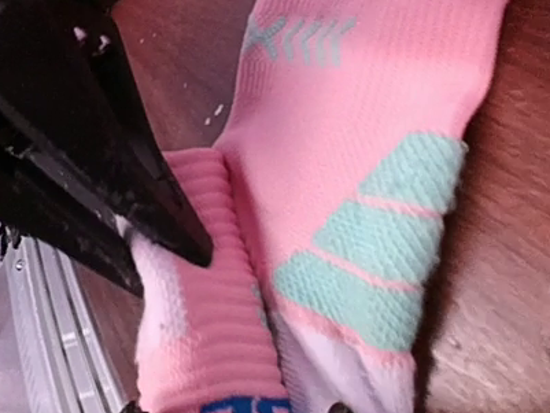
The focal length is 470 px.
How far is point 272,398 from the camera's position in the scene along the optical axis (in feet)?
0.338

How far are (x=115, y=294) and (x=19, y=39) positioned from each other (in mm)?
140

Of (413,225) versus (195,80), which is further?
(195,80)

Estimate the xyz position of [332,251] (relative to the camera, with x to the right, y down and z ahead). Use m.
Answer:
(0.013, 0.010, 0.103)

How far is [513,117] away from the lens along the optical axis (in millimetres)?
77

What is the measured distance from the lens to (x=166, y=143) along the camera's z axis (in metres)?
0.174

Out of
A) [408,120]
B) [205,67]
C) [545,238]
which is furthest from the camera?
[205,67]

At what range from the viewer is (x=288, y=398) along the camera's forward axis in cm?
10.6

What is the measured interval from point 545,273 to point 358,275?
39mm

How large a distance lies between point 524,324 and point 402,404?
2.9 cm

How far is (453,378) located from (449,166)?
1.55 inches

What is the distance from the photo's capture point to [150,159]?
114mm

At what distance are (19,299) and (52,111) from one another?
31.8 cm

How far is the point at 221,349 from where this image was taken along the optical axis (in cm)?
10.4

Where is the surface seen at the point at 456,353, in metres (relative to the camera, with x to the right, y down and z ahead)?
(0.034, 0.027, 0.080)

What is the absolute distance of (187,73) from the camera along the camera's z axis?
170 mm

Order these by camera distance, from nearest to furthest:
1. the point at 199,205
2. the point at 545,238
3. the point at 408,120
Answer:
the point at 545,238 < the point at 408,120 < the point at 199,205

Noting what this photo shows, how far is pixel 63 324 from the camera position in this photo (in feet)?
0.807

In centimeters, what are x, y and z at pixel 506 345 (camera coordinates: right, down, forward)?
(4.1, 2.4, 7.3)

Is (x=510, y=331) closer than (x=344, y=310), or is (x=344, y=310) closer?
(x=510, y=331)

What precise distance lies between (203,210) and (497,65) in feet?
0.274

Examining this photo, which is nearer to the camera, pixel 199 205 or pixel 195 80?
pixel 199 205

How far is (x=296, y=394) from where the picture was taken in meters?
0.105
